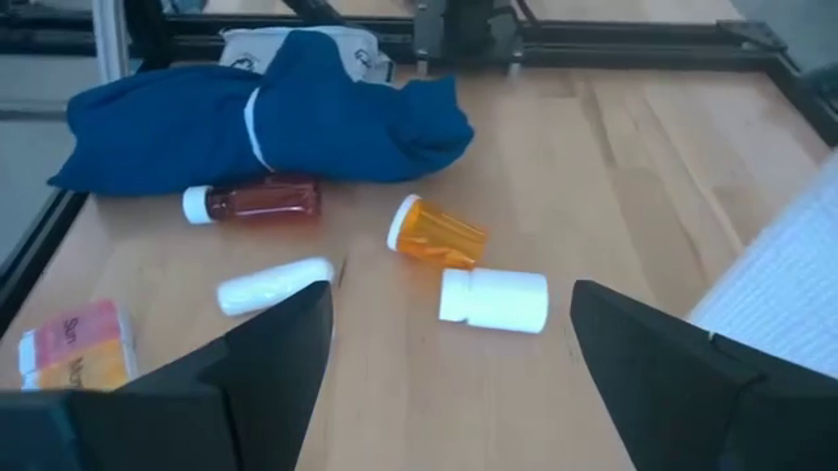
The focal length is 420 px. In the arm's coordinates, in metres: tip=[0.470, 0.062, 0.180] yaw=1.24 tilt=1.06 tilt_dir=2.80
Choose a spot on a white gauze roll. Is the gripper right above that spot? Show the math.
White gauze roll: pixel (273, 285)
Spot straight below the gripper: (433, 466)
Error right in the image ≈ -0.112 m
Error up in the image ≈ 0.107 m
Image right, in the arm's axes = (cos(yaw), sin(yaw)) = (cos(1.24), sin(1.24)) = (0.325, 0.946)
Image up, in the arm's axes = (-sin(yaw), cos(yaw)) = (-0.946, 0.325)
Move = error right × image right + error up × image up = -0.112 × (0.325, 0.946) + 0.107 × (-0.946, 0.325) = (-0.138, -0.071) m
Goal = tip + move = (0.470, 0.062) + (-0.138, -0.071) = (0.332, -0.009) m
Distance to move = √((-0.138)² + (-0.071)²) = 0.155 m
Lined up (within 0.02 m)? 0.155 ≥ 0.02, so no
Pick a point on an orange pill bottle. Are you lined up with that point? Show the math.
Orange pill bottle: pixel (439, 234)
Spot straight below the gripper: (433, 466)
Error right in the image ≈ 0.006 m
Error up in the image ≈ 0.151 m
Image right, in the arm's axes = (cos(yaw), sin(yaw)) = (cos(1.24), sin(1.24)) = (0.325, 0.946)
Image up, in the arm's axes = (-sin(yaw), cos(yaw)) = (-0.946, 0.325)
Move = error right × image right + error up × image up = 0.006 × (0.325, 0.946) + 0.151 × (-0.946, 0.325) = (-0.141, 0.055) m
Goal = tip + move = (0.470, 0.062) + (-0.141, 0.055) = (0.329, 0.117) m
Distance to move = √((-0.141)² + 0.055²) = 0.151 m
Lined up (within 0.02 m)? 0.151 ≥ 0.02, so no
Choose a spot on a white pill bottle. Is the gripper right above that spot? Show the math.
White pill bottle: pixel (494, 300)
Spot straight below the gripper: (433, 466)
Error right in the image ≈ 0.042 m
Error up in the image ≈ 0.095 m
Image right, in the arm's axes = (cos(yaw), sin(yaw)) = (cos(1.24), sin(1.24)) = (0.325, 0.946)
Image up, in the arm's axes = (-sin(yaw), cos(yaw)) = (-0.946, 0.325)
Move = error right × image right + error up × image up = 0.042 × (0.325, 0.946) + 0.095 × (-0.946, 0.325) = (-0.076, 0.071) m
Goal = tip + move = (0.470, 0.062) + (-0.076, 0.071) = (0.394, 0.133) m
Distance to move = √((-0.076)² + 0.071²) = 0.104 m
Lined up (within 0.02 m)? 0.104 ≥ 0.02, so no
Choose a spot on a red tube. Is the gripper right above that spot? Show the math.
Red tube: pixel (257, 203)
Spot straight below the gripper: (433, 466)
Error right in the image ≈ -0.140 m
Error up in the image ≈ 0.182 m
Image right, in the arm's axes = (cos(yaw), sin(yaw)) = (cos(1.24), sin(1.24)) = (0.325, 0.946)
Image up, in the arm's axes = (-sin(yaw), cos(yaw)) = (-0.946, 0.325)
Move = error right × image right + error up × image up = -0.140 × (0.325, 0.946) + 0.182 × (-0.946, 0.325) = (-0.218, -0.073) m
Goal = tip + move = (0.470, 0.062) + (-0.218, -0.073) = (0.252, -0.011) m
Distance to move = √((-0.218)² + (-0.073)²) = 0.230 m
Lined up (within 0.02 m)? 0.230 ≥ 0.02, so no
